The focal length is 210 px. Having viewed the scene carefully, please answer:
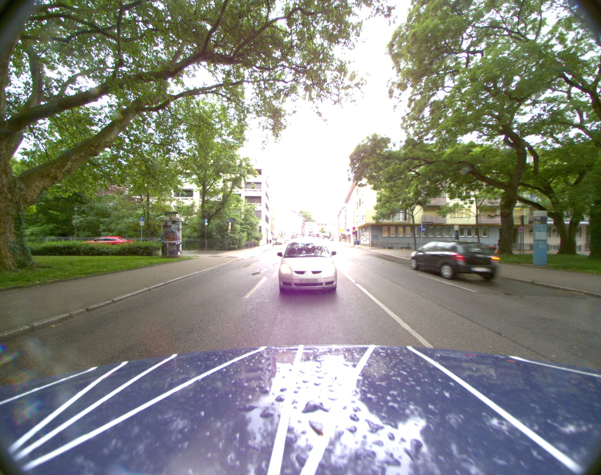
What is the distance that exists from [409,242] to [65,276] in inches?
1487

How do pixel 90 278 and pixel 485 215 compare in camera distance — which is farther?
pixel 485 215

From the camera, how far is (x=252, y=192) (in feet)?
151

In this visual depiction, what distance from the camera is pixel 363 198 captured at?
36.6 meters

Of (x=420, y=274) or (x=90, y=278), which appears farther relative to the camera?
(x=420, y=274)

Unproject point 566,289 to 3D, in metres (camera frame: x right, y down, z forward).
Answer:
(8.58, 1.60, 6.84)

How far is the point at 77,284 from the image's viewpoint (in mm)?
7151

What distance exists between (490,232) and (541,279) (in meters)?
34.9

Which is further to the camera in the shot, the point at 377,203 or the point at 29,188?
the point at 377,203

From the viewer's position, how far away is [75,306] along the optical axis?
5.19 metres

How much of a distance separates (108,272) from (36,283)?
2281mm

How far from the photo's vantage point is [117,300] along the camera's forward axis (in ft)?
18.8

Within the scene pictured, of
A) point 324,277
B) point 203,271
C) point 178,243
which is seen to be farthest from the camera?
point 178,243

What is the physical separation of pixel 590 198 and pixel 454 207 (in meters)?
22.7

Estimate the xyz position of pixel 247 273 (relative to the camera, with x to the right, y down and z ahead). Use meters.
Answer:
(-2.60, 1.61, 10.15)

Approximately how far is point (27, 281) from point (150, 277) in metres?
3.15

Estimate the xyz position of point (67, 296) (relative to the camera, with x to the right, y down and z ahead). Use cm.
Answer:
(-655, 158, 590)

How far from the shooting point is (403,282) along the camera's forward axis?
797 centimetres

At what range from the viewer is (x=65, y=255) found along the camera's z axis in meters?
16.2

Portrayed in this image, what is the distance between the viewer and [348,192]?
6552cm

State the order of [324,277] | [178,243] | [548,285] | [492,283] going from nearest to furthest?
[324,277] < [492,283] < [548,285] < [178,243]

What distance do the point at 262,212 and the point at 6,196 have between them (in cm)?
3957

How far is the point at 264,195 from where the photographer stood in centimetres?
4648
